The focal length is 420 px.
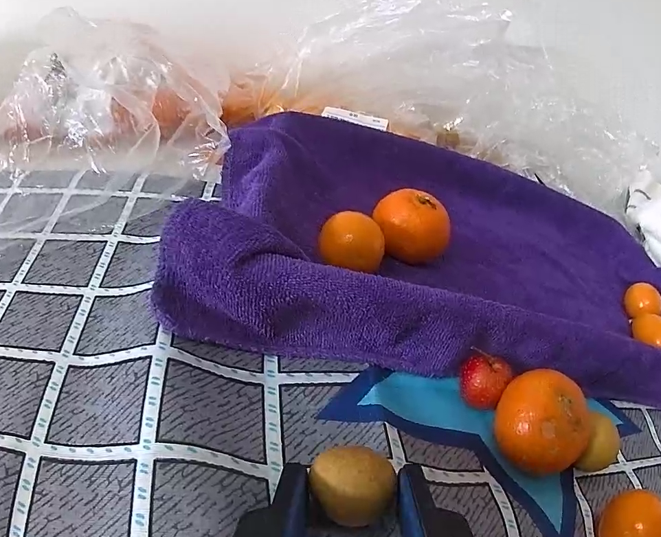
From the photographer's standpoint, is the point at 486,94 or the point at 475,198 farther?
the point at 486,94

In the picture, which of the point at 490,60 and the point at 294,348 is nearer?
the point at 294,348

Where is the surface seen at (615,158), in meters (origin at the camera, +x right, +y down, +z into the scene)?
(0.327, -0.151, 0.407)

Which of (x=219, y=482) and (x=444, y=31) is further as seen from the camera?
(x=444, y=31)

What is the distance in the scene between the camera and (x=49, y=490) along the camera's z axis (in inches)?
3.77

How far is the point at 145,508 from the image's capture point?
9.8cm

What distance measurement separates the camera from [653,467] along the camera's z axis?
0.155 m

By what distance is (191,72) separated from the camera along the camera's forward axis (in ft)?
0.984

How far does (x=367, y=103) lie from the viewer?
1.245 ft

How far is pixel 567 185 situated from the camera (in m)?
0.380

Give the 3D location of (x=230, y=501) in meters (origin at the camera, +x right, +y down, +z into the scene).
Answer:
(-0.030, 0.066, 0.106)

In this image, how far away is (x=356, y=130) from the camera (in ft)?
1.035

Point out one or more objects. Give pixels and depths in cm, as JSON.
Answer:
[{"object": "purple towel", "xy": [495, 275], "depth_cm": 25.0}, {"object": "red strawberry", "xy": [485, 380], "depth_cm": 15.6}, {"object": "brown kiwi", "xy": [350, 485], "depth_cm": 10.1}, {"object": "small orange", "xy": [633, 523], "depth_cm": 10.7}]

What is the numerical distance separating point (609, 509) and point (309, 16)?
464 mm

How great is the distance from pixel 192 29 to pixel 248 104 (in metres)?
0.130

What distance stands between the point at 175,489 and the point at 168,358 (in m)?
0.049

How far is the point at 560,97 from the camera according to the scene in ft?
1.331

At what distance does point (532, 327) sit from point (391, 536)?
0.343 ft
